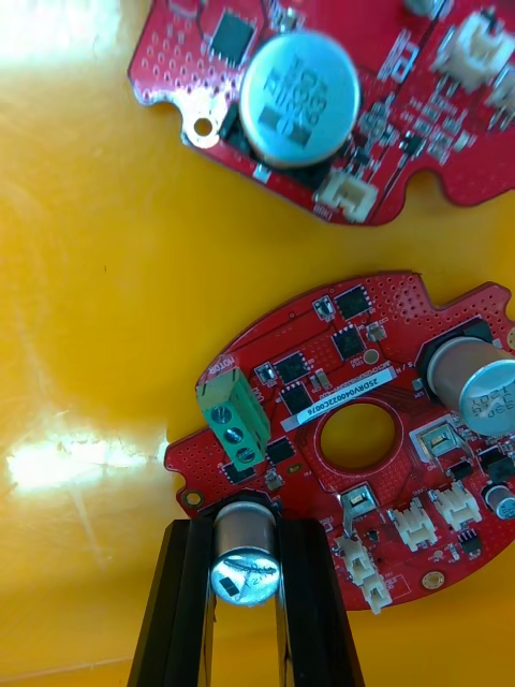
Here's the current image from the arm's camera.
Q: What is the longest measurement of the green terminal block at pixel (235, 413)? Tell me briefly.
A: Roughly 0.8 inches at its longest.
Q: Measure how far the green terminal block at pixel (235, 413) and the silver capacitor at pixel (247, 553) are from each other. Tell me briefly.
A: Straight line: 1.2 inches.
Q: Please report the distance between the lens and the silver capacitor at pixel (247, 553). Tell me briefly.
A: Maybe 3.5 inches.
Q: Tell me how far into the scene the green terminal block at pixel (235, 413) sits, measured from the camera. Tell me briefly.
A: 3.4 inches or so.
